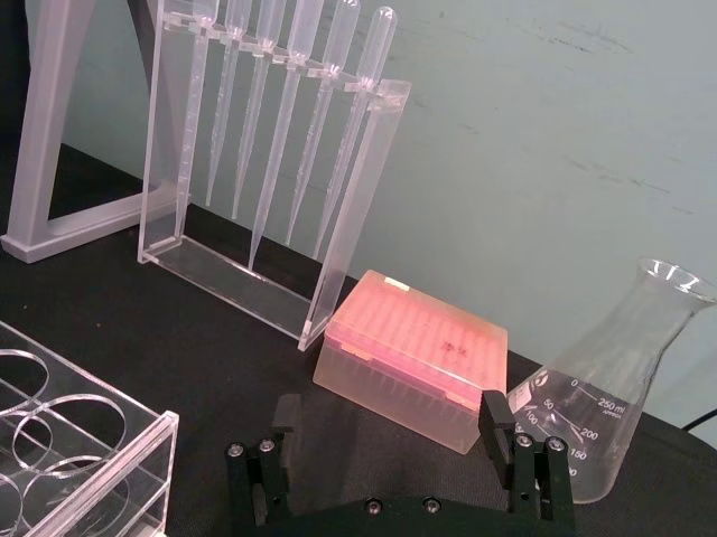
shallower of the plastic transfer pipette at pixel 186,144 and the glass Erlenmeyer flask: the glass Erlenmeyer flask
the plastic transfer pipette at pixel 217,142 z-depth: 30.8 centimetres
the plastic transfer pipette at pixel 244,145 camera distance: 29.8 centimetres
